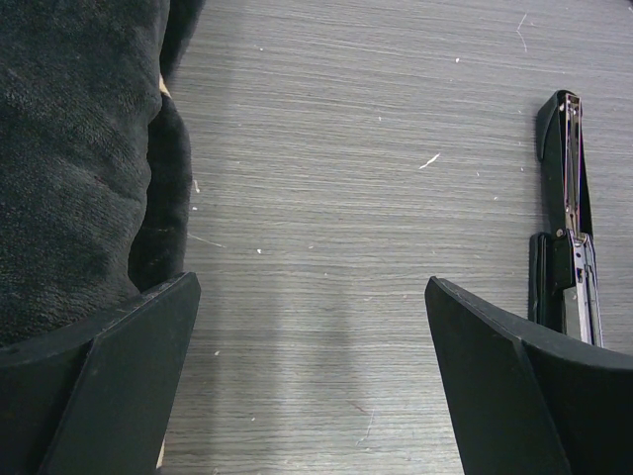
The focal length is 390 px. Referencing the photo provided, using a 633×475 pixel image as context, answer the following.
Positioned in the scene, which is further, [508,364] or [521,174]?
[521,174]

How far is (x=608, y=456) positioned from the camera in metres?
0.061

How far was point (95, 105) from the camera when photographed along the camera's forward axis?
0.522 feet

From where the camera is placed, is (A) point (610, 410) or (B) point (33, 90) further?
(B) point (33, 90)

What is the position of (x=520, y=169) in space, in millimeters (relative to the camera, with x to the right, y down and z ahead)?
(175, -60, 331)

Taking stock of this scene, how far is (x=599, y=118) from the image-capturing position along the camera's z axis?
14.44 inches

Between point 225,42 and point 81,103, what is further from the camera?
point 225,42

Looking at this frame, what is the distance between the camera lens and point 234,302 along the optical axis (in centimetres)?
25.6

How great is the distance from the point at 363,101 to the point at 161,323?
0.275 m

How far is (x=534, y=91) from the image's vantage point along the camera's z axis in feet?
1.206

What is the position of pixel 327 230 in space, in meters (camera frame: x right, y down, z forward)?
(0.008, -0.007, 0.284)

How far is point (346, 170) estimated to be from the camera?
0.305 meters

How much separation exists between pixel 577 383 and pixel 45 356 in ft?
0.305

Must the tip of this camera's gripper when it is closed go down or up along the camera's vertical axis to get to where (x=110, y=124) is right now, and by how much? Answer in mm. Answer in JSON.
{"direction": "up", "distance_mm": 67}

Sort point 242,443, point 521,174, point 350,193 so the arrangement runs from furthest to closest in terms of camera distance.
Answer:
point 521,174
point 350,193
point 242,443

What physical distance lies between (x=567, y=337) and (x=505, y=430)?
25 mm

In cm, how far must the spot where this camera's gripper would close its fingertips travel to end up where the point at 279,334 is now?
11.5

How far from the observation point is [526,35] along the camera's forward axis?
39.5cm

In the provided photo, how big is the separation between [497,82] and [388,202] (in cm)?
17.9

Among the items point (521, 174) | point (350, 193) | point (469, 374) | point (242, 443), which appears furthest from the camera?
point (521, 174)

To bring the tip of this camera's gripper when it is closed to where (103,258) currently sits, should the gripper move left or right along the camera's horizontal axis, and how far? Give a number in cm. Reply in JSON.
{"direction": "left", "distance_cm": 8.1}

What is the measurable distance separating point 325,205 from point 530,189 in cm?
17.7

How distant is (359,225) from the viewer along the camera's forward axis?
0.951 feet

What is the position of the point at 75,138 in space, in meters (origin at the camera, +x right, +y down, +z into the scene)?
(-0.093, -0.039, 0.148)

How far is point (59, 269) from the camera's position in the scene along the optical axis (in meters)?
0.130

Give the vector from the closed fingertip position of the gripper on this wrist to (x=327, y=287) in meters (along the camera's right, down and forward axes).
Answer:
(0.010, 0.016, 0.119)

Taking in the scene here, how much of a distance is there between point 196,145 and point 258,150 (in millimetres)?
47
